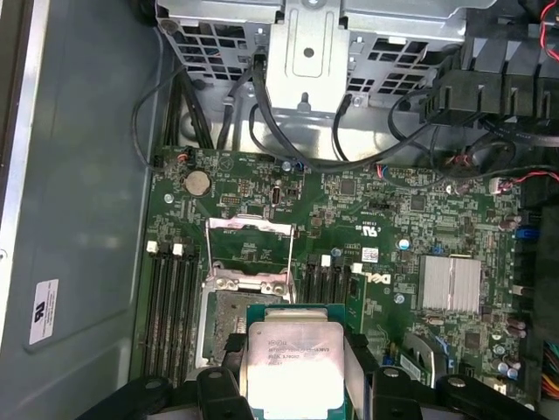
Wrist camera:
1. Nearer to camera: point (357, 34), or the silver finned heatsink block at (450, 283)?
point (357, 34)
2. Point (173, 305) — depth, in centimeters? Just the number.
27.8
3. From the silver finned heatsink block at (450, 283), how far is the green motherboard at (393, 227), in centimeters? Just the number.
6.0
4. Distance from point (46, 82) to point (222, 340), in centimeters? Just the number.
21.0
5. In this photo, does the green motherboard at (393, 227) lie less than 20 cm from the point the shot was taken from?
no
